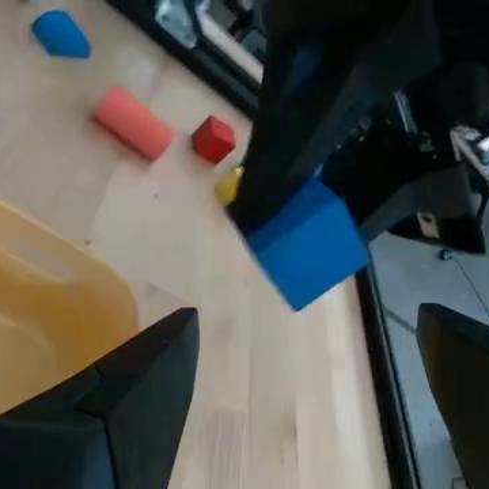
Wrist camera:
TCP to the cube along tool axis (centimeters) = 2.4
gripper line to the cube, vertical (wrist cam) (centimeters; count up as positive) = 1.1
